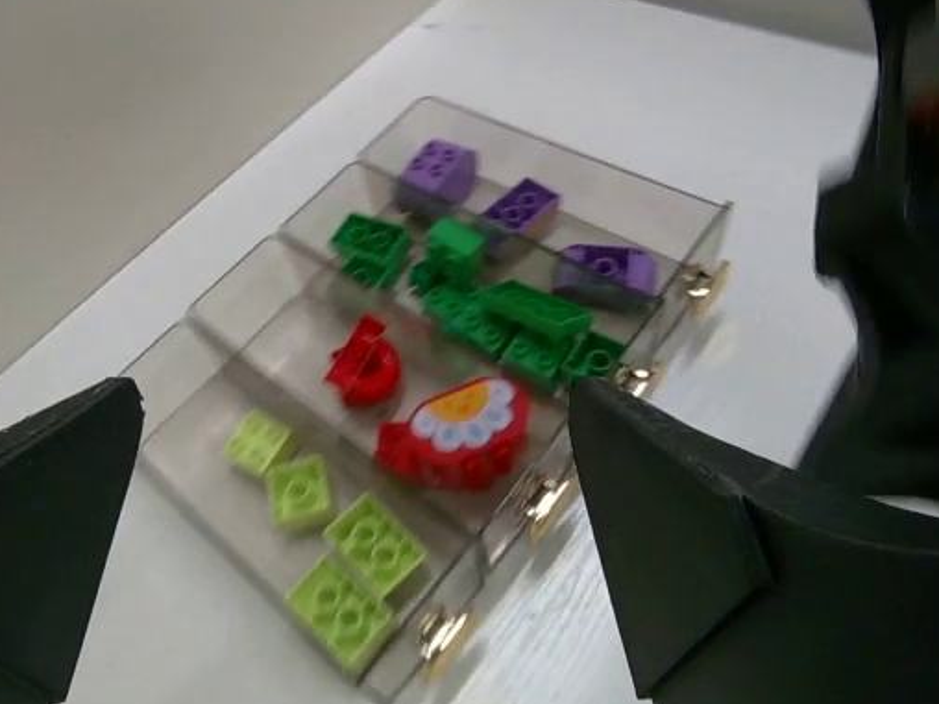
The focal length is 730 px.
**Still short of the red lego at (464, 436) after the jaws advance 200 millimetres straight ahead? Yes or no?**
No.

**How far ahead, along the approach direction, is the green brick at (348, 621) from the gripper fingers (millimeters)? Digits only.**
24

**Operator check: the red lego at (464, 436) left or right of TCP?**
right

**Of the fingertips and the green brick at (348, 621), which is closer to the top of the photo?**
The fingertips.

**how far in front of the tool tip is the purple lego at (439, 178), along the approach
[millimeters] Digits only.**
303

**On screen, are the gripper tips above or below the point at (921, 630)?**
Above.

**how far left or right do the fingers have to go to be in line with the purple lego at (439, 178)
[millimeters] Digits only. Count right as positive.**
+50

